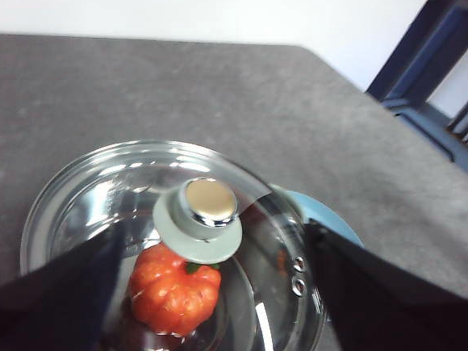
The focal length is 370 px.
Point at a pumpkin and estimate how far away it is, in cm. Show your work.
Pixel: (174, 290)
Endpoints: (132, 274), (211, 313)
Span in the image = √((211 − 132)² + (313 − 274)²) = 88 px
Actual span ≈ 7.5 cm
Distance from the camera = focal length × actual span ÷ span in the image = 370 × 7.5 ÷ 88 = 31.5 cm
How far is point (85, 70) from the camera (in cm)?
66.6
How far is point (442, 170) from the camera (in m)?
0.865
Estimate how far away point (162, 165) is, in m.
0.374
